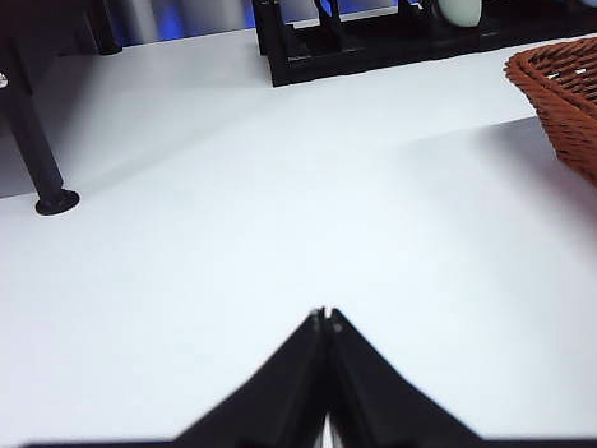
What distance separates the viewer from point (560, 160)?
37.7cm

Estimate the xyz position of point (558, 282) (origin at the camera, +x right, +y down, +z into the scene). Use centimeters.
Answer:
(12.9, 2.9, 28.3)

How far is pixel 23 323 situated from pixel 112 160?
17.9cm

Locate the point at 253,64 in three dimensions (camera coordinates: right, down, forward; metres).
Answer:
(-0.048, -0.169, 0.611)

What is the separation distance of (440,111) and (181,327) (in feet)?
0.925

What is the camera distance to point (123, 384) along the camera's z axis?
263 mm

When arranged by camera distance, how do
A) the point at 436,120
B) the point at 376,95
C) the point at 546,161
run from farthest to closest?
the point at 376,95 > the point at 436,120 > the point at 546,161

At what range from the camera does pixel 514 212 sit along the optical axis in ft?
1.103

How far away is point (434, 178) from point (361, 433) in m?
0.312

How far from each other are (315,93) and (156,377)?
12.92 inches

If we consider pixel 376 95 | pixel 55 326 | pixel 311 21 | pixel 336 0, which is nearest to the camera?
pixel 55 326

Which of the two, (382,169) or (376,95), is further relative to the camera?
(376,95)

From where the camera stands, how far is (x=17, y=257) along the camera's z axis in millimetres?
357

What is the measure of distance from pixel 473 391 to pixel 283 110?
32.2 centimetres

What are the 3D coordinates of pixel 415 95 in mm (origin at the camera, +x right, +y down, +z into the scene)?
(101, -112, 495)

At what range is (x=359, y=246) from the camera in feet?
1.071

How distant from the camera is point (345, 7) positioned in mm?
777

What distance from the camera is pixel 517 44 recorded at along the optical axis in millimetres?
568

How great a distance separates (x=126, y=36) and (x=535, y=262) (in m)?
0.594

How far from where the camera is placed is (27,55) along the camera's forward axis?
37.8cm

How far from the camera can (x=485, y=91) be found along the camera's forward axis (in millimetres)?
484

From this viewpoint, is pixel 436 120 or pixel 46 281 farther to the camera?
pixel 436 120

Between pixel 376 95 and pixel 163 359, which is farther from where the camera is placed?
pixel 376 95
